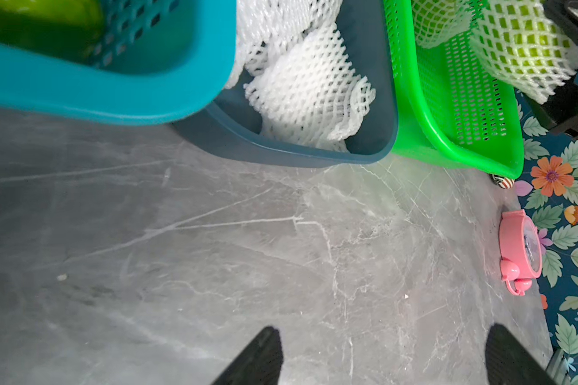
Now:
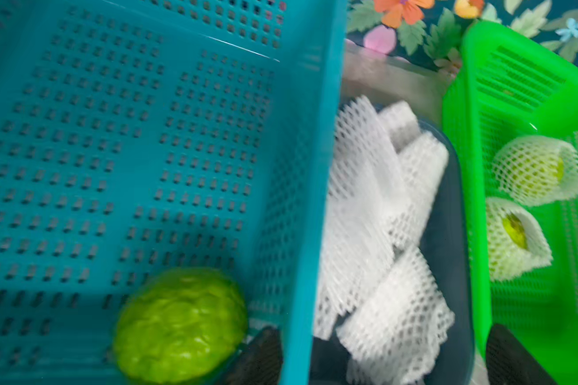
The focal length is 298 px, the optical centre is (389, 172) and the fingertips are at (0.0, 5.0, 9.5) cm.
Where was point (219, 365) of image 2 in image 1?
[83, 25]
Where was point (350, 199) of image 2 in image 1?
out of view
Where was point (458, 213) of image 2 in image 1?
out of view
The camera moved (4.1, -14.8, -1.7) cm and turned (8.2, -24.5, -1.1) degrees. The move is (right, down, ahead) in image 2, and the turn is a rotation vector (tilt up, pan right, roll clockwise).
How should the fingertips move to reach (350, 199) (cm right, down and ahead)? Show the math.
In image 1: out of view, so can't triangulate
Depth ≈ 23.2 cm
Right of the camera = (x − centre x) × depth / focal length = (350 − 389) × 23.2 / 298 = -3.0 cm
Down from the camera = (y − centre y) × depth / focal length = (199 − 172) × 23.2 / 298 = 2.1 cm
Offset = (right, down, depth) − fingertips = (-3.0, 2.1, 23.2) − (0.0, 5.0, 9.5) = (-3.0, -2.9, 13.7) cm
If I closed now, would that point be between the fingertips? no
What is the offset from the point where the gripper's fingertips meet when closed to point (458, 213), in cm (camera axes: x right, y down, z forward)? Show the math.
In image 1: out of view, so can't triangulate
Depth ≈ 28.5 cm
Right of the camera ≈ 6.6 cm
Down from the camera ≈ 3.7 cm
Offset = (right, down, depth) − fingertips = (6.6, 3.7, 28.5) − (0.0, 5.0, 9.5) = (6.6, -1.3, 19.0) cm
If I closed now, would that point be between the fingertips? no
